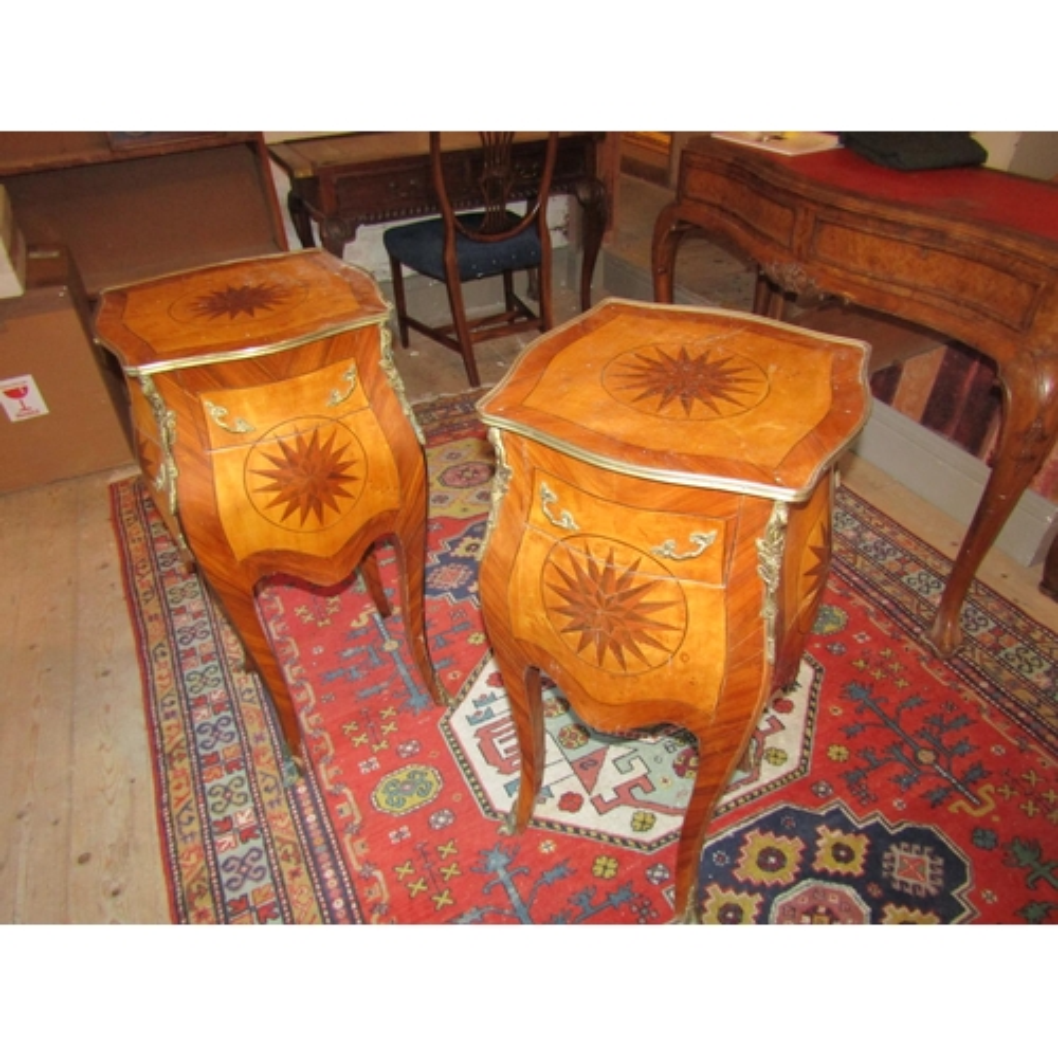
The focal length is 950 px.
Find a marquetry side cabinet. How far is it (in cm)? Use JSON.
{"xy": [665, 525], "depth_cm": 113.8}
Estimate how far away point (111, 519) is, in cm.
236.9
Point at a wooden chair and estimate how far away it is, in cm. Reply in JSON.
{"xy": [479, 242], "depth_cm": 272.0}
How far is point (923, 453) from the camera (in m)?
2.256
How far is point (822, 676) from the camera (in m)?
1.822
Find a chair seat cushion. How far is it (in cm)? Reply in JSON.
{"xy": [468, 252], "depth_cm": 268.0}
